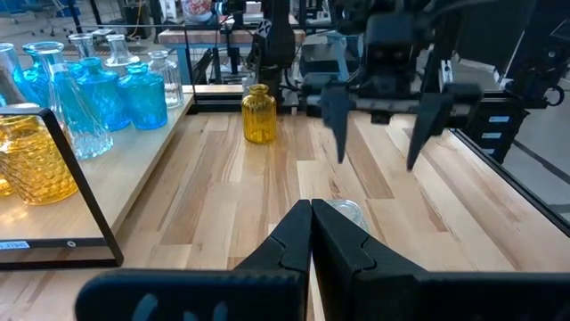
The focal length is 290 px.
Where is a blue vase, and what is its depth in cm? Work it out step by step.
Pixel: (141, 85)
Edges: (137, 62), (149, 128)
Apparent size = √((149 − 137)² + (128 − 62)²) = 67 px
Physical size ≈ 10.6 cm
Distance = focal length × physical size / apparent size = 290 × 10.6 / 67 = 45.9 cm
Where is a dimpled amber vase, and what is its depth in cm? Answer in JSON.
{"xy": [34, 170], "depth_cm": 30.8}
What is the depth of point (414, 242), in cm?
33.9
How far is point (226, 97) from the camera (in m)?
0.679
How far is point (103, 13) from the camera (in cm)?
500.7
